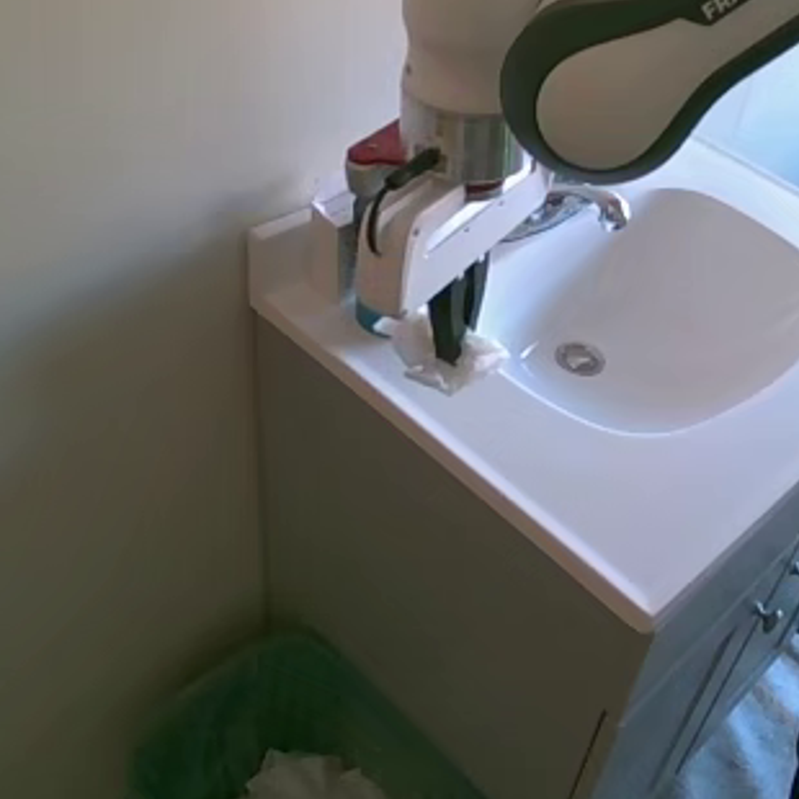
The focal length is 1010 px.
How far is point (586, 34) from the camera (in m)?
0.495
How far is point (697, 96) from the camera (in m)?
0.505
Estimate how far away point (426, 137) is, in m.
0.633
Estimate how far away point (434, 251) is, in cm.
65.7
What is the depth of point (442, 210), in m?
0.643
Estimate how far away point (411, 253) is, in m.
0.631
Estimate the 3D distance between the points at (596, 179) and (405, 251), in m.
0.143
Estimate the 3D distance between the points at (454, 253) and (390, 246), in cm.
6.9
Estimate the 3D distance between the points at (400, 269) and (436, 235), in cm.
4.2
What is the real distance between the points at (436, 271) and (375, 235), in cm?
6.6
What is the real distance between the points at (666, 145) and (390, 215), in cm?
18.2
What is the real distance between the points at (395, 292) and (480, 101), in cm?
12.8
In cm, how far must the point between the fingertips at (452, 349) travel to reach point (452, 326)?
3.8
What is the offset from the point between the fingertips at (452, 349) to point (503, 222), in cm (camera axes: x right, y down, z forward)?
4.0, -8.9, -5.8
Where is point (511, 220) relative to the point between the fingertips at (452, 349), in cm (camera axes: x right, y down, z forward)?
4.6, -9.3, -4.8
